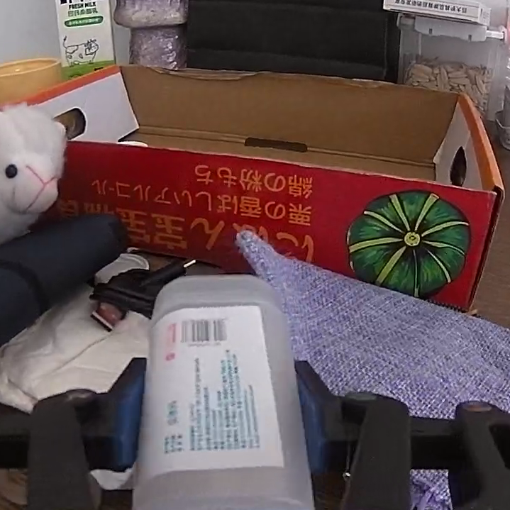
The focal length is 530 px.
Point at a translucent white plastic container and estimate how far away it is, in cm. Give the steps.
Position in the image: (221, 418)
Edges: (145, 396), (298, 396)
Span in the image = 298 - 145 = 153 px
Physical span ≈ 3.2 cm
Distance = focal length * physical span / span in the image = 530 * 3.2 / 153 = 11.1 cm
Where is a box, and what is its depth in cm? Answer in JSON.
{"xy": [375, 181], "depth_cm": 23.2}
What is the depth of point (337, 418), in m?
0.096
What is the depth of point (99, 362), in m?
0.214
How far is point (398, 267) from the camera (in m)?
0.249
